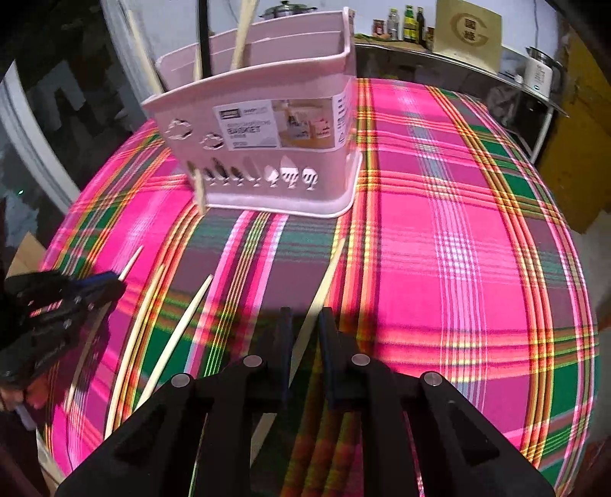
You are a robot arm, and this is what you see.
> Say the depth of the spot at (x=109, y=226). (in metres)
I'd estimate 0.212m.
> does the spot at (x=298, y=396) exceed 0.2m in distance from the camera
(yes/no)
No.
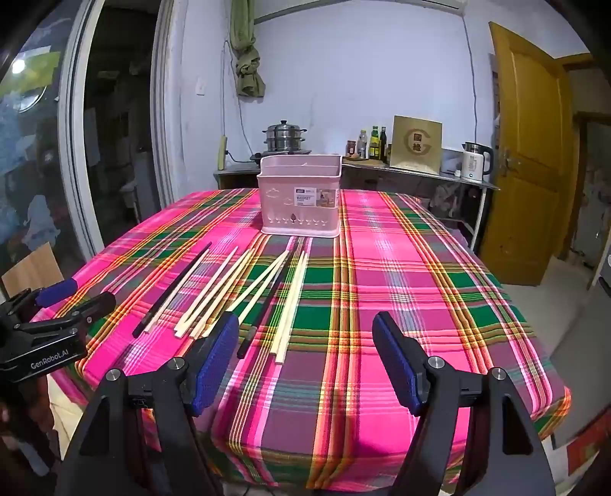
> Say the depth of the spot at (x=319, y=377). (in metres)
I'd estimate 0.176m.
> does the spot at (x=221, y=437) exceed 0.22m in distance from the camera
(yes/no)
No.
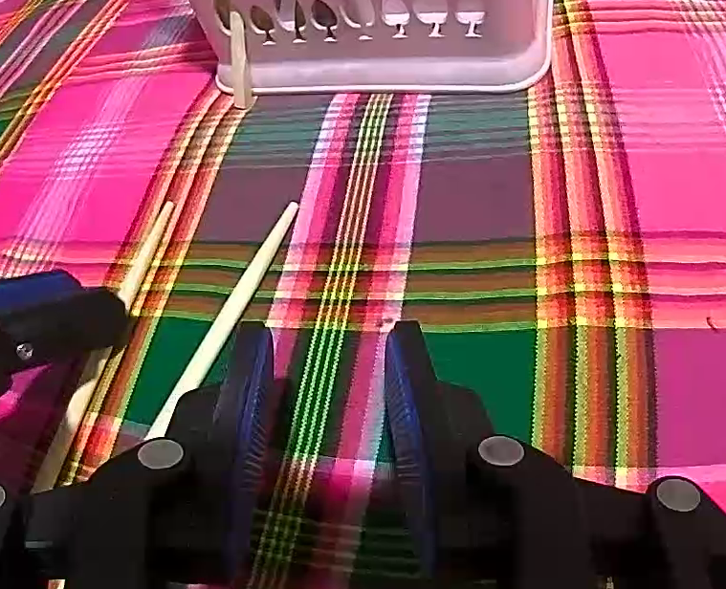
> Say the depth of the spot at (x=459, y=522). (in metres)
I'd estimate 0.075m.
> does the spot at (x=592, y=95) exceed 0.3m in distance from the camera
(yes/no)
No.
